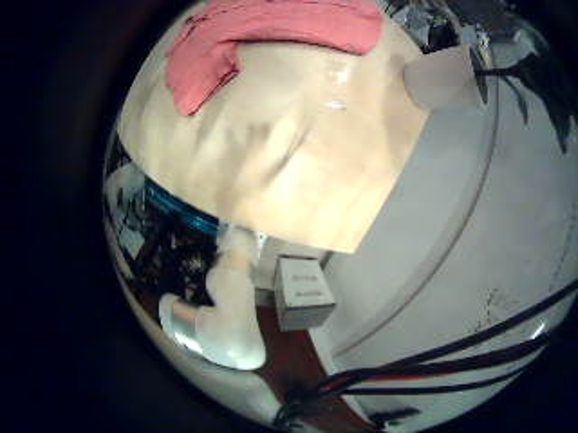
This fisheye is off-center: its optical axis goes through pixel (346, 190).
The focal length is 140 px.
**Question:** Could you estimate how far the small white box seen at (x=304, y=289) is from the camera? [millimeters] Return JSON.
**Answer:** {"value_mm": 878}

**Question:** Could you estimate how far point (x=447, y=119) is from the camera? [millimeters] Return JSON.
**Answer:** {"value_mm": 770}

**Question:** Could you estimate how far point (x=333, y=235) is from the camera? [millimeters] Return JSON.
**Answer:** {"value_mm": 385}

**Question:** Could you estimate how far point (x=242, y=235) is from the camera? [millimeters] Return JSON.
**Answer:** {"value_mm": 254}

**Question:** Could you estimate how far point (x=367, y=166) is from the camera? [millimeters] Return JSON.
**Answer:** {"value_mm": 361}

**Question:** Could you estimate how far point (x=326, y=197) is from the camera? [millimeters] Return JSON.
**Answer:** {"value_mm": 337}

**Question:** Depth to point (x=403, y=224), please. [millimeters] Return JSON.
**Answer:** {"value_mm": 811}

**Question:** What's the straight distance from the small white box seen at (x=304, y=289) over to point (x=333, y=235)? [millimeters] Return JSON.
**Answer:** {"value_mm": 857}

